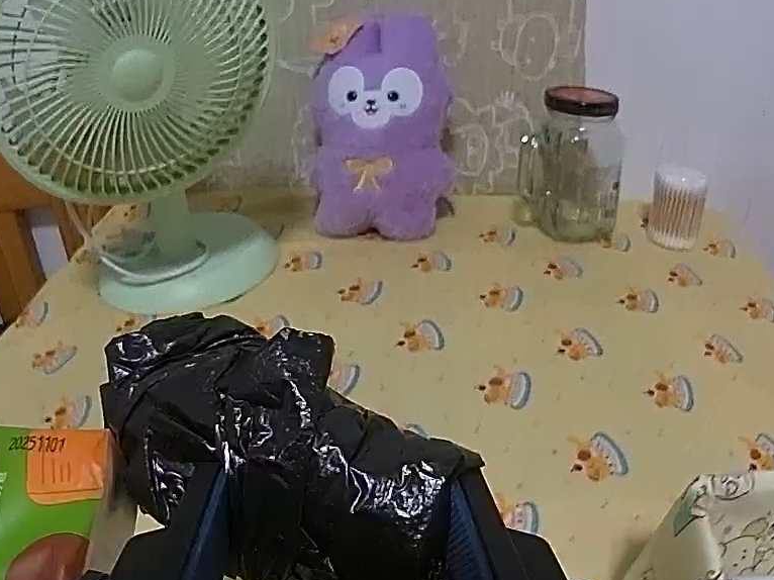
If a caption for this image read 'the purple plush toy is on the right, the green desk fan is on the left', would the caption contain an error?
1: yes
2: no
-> 2
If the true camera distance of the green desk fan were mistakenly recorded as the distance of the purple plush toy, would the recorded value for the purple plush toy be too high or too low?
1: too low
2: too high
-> 1
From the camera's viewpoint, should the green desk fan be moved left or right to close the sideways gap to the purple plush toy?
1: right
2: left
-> 1
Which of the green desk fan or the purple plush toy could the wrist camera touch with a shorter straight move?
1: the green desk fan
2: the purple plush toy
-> 1
